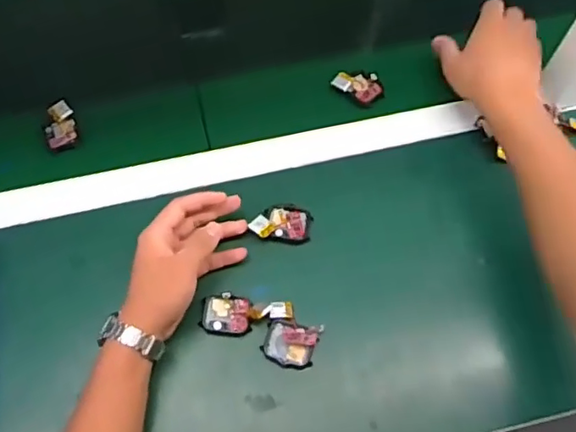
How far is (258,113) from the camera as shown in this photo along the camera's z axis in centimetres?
64.8

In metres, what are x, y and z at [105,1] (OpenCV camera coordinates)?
(-0.247, -0.290, 0.759)

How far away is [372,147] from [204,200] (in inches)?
8.14

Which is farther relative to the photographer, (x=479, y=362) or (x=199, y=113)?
(x=199, y=113)

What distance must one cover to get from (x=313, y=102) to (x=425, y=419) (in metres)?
0.353

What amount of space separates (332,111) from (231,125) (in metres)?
0.117

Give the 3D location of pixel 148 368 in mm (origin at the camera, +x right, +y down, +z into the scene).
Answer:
(-117, 127, 471)

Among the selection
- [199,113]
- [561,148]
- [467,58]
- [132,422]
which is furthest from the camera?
[199,113]

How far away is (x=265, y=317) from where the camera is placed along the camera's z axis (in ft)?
1.717

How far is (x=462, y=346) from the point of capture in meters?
0.530

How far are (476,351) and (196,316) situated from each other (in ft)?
0.856

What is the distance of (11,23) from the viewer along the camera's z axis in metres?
0.705

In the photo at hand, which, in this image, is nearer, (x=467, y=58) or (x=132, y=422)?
(x=132, y=422)

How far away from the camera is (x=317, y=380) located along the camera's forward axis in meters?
0.508

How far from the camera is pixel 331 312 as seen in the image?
1.764ft

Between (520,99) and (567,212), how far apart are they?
125 mm

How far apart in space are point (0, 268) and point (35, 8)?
360mm

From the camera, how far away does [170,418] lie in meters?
0.487

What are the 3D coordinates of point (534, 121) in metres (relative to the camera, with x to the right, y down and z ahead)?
(0.218, -0.084, 0.511)

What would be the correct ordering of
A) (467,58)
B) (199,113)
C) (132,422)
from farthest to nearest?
(199,113), (467,58), (132,422)

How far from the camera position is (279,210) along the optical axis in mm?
573

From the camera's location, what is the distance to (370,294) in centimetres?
54.3

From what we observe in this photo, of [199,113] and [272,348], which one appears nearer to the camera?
[272,348]
